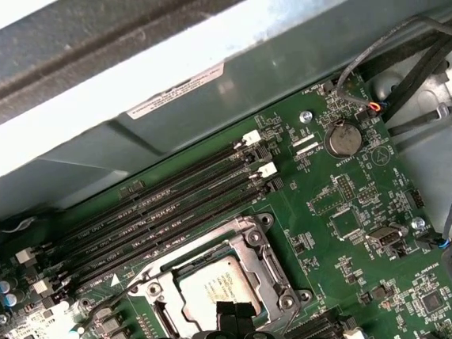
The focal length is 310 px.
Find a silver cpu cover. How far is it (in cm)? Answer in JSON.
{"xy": [229, 264], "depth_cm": 19.1}
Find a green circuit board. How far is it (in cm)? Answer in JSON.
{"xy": [335, 203], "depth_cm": 20.0}
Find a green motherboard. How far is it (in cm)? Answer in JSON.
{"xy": [309, 166], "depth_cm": 19.9}
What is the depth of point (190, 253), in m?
0.196
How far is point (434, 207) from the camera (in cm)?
21.6
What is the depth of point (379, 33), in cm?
15.9
